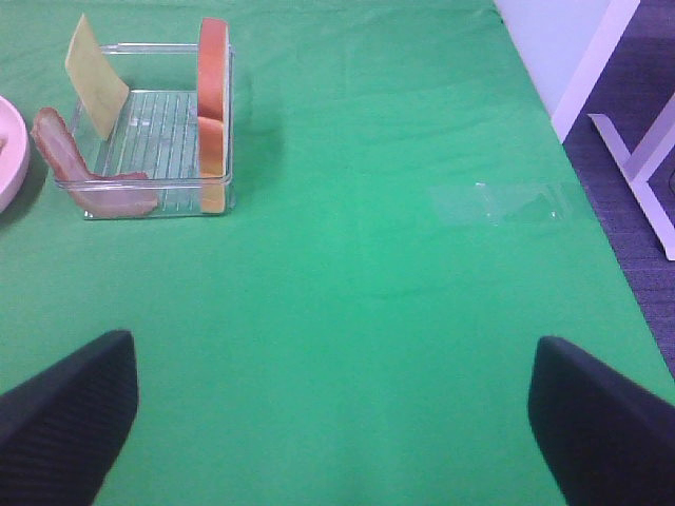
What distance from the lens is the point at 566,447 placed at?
107 mm

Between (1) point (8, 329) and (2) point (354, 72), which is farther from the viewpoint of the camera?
(2) point (354, 72)

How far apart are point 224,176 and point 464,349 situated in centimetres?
22.2

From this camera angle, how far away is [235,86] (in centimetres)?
56.0

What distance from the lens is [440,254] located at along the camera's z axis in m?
0.434

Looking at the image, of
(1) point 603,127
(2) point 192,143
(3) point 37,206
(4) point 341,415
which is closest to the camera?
(4) point 341,415

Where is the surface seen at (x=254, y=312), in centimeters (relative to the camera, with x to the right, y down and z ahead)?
(-6.2, 5.8, 39.2)

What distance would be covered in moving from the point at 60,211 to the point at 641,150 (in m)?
1.452

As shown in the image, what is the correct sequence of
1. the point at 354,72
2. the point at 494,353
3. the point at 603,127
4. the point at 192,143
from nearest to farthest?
the point at 494,353, the point at 192,143, the point at 354,72, the point at 603,127

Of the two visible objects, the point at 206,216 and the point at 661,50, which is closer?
the point at 206,216

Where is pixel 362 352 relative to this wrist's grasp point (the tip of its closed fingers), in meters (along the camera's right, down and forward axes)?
(0.017, 0.053, 0.255)

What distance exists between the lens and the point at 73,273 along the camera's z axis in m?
0.405

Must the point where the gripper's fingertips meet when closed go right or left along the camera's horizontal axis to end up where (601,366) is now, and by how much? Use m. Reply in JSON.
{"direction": "right", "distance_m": 0.051}

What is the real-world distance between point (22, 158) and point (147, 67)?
190 millimetres

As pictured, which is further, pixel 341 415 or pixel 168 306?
pixel 168 306

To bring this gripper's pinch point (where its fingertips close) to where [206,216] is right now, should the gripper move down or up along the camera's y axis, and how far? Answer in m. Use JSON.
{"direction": "up", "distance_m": 0.046}

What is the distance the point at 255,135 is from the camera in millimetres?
514

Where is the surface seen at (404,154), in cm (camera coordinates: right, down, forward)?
(6.4, -7.7, 50.8)

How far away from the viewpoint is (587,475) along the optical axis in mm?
100

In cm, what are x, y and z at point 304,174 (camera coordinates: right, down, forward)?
(-3.1, -5.5, 48.5)

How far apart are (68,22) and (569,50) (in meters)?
0.558

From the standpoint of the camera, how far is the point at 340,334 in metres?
0.383

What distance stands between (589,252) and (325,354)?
0.785 feet

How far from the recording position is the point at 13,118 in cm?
46.2

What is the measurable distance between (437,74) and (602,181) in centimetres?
117.6

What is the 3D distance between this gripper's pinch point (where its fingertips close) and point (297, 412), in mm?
243

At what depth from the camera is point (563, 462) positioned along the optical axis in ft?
0.354
